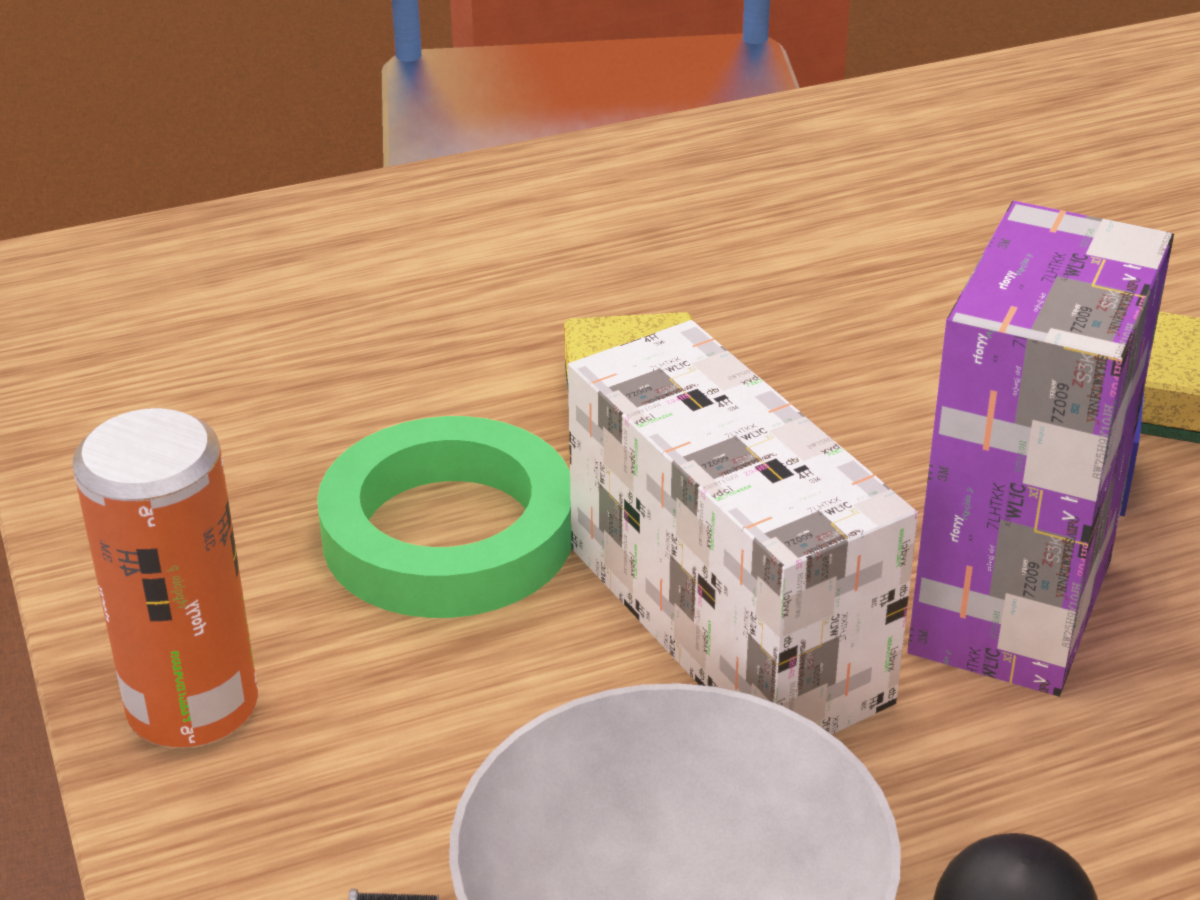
the box seen at (1034,441) z-depth - 74.0 centimetres
3D distance between the box seen at (1034,441) and the can seen at (168,575) - 32.4 centimetres
excess range of the surface at (891,340) relative to the can seen at (168,575) - 28.3 centimetres
distance camera to the surface at (773,150) - 117.1 centimetres
the surface at (235,661) depth estimate - 77.3 centimetres
distance to the surface at (206,18) minus distance to the surface at (11,500) - 238.7 centimetres
the surface at (976,667) depth (from camera) - 81.5 centimetres
